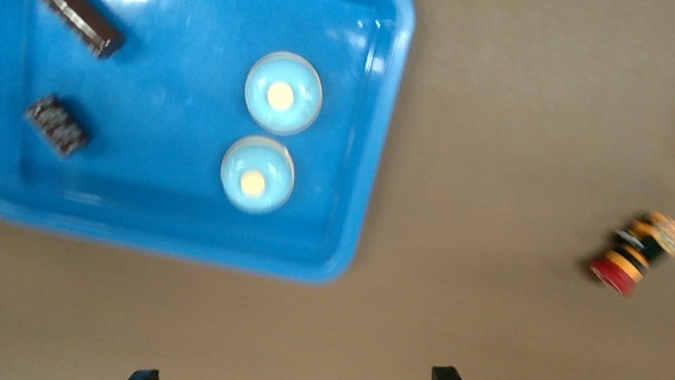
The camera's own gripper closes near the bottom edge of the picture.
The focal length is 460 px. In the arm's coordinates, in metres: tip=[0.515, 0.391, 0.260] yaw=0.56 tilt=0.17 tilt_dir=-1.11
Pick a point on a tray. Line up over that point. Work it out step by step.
Tray: pixel (169, 64)
Spot straight below the gripper: (316, 192)
Offset right in the picture ≈ -0.122 m
Offset up in the picture ≈ 0.113 m
Picture right, in the arm's axes = (cos(yaw), sin(yaw)) = (cos(0.56), sin(0.56)) = (0.847, 0.531)
Picture up, in the arm's axes = (-sin(yaw), cos(yaw)) = (-0.531, 0.847)
Move = offset right × picture right + offset up × picture up = -0.122 × (0.847, 0.531) + 0.113 × (-0.531, 0.847) = (-0.163, 0.031) m
Target = tip + move = (0.515, 0.391) + (-0.163, 0.031) = (0.352, 0.422) m
Distance to move = √((-0.163)² + 0.031²) = 0.166 m
Lined up before moving (within 0.02 m)? 0.166 ≥ 0.02, so no
